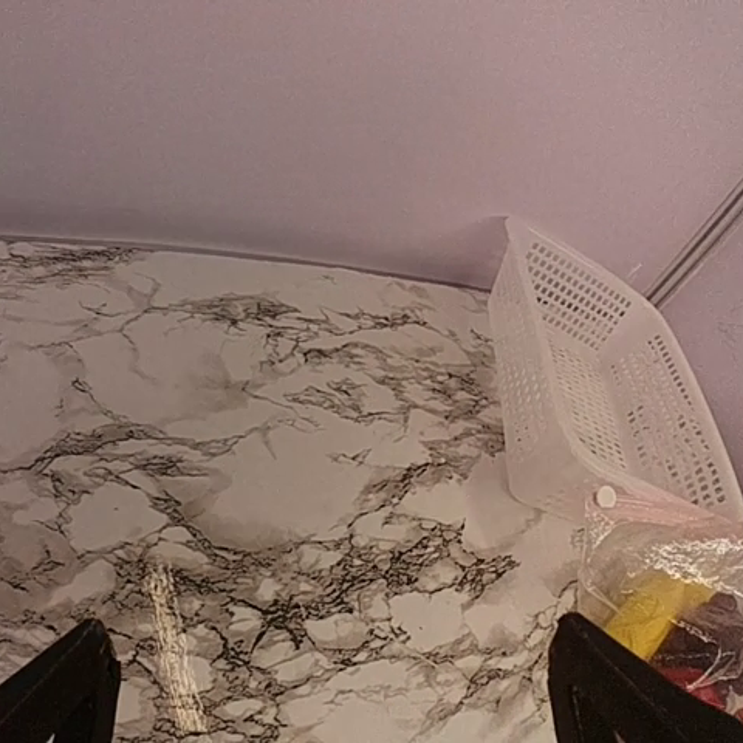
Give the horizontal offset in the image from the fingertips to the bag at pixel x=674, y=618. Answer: right 265 millimetres
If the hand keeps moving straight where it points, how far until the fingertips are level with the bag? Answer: 147 millimetres
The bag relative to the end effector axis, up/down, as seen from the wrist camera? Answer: down 209 millimetres
